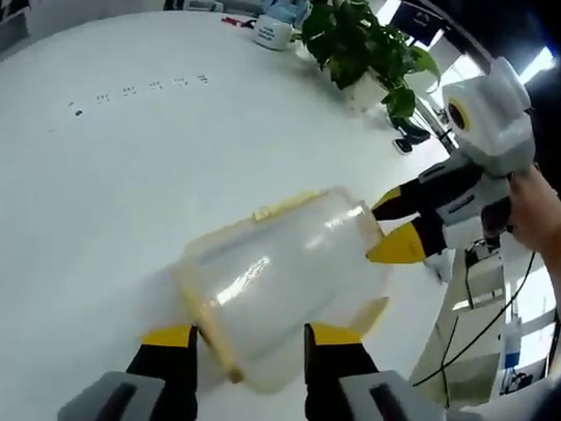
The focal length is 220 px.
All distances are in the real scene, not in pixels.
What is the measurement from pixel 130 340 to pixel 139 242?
0.285ft

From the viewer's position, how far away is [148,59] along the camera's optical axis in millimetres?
279

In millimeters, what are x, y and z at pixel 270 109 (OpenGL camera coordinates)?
(-14, 167, -336)

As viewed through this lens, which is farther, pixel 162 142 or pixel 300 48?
pixel 300 48

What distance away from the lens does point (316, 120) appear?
0.384m

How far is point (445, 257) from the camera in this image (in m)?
0.343

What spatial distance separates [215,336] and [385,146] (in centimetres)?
54.6

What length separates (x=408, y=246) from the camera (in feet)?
0.443

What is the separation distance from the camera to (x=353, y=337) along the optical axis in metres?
0.087

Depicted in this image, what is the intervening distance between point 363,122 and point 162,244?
20.50 inches

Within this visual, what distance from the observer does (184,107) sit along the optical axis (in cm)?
25.6

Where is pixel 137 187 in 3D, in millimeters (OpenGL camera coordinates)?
(-139, 25, -181)

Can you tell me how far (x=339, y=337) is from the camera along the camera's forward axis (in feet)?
0.291

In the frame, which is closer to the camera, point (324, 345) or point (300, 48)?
point (324, 345)

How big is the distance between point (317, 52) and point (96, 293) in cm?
64.9

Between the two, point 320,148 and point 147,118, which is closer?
point 147,118

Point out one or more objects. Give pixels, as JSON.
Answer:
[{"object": "clear plastic food container", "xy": [280, 284]}, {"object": "white table", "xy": [58, 212]}, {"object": "potted plant", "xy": [358, 40]}]

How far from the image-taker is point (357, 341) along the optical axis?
0.271 feet
